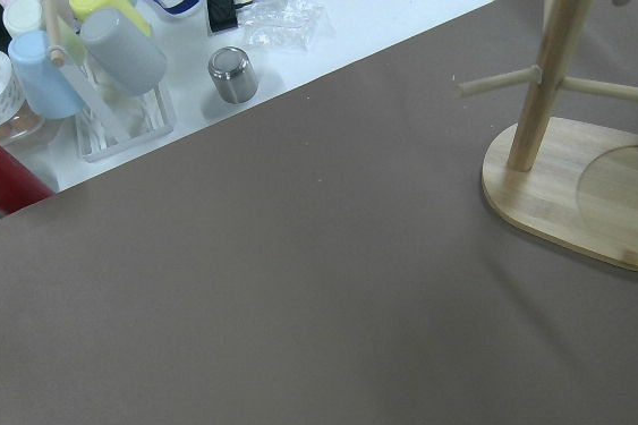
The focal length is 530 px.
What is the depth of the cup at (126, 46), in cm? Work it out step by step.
True size ≈ 6.2 cm
Edge pixels: (103, 68), (142, 33)
Size in the image = √((142 − 103)² + (68 − 33)²) = 52 px
Distance from the camera = focal length × true size ÷ size in the image = 530 × 6.2 ÷ 52 = 63.2 cm
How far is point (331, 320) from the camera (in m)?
0.489
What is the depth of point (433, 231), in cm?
51.0
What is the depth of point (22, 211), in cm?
58.7
